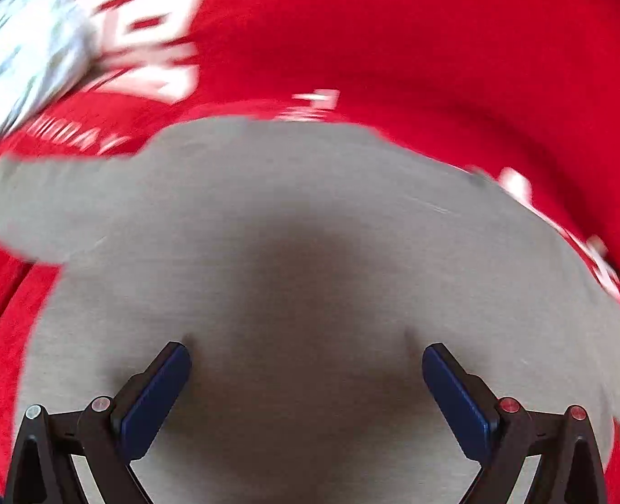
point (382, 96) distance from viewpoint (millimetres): 270
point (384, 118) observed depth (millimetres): 287
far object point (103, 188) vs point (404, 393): point (103, 188)
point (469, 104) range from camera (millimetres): 230
